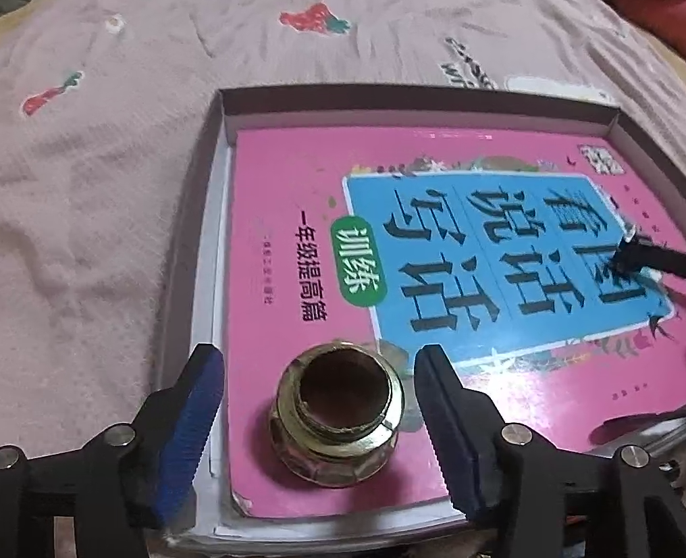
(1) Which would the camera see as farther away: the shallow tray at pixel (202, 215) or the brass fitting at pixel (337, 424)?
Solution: The shallow tray
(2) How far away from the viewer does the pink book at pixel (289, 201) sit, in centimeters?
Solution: Approx. 20.3 centimeters
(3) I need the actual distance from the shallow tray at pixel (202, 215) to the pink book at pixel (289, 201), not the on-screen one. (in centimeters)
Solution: Approx. 4.7 centimeters
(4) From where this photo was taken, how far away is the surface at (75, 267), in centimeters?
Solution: Approx. 16.7 centimeters
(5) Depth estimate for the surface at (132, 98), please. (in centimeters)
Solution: Approx. 24.7 centimeters
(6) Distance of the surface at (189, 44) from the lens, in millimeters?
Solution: Approx. 308 millimeters
